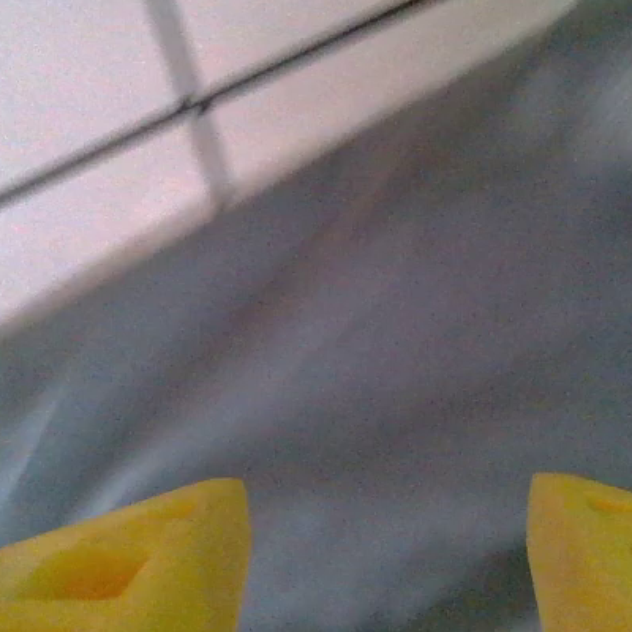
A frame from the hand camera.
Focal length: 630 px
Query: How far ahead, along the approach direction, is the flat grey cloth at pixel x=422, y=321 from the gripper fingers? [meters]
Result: 0.062 meters ahead.
